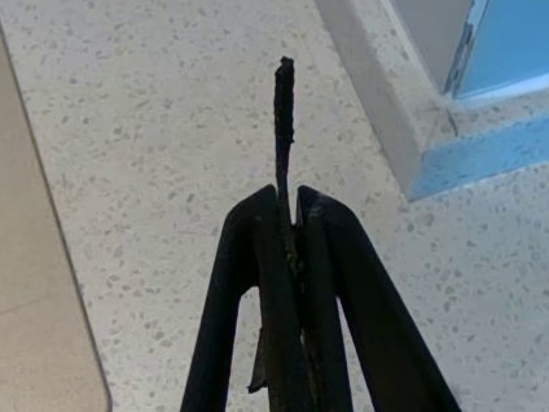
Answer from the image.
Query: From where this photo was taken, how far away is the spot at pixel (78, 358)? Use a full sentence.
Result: The distance between the lens and the spot at pixel (78, 358) is 33.7 centimetres.
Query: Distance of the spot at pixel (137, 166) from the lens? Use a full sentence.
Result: The depth of the spot at pixel (137, 166) is 37.9 centimetres.
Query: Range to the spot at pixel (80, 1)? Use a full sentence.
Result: The spot at pixel (80, 1) appears at a camera distance of 42.1 centimetres.
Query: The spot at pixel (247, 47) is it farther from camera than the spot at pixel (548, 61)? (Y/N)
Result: Y
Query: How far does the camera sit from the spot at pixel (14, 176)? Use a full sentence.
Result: In this image, the depth of the spot at pixel (14, 176) is roughly 37.3 centimetres.
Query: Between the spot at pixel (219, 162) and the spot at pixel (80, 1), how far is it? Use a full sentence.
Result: The distance of the spot at pixel (80, 1) from the spot at pixel (219, 162) is about 11.9 centimetres.
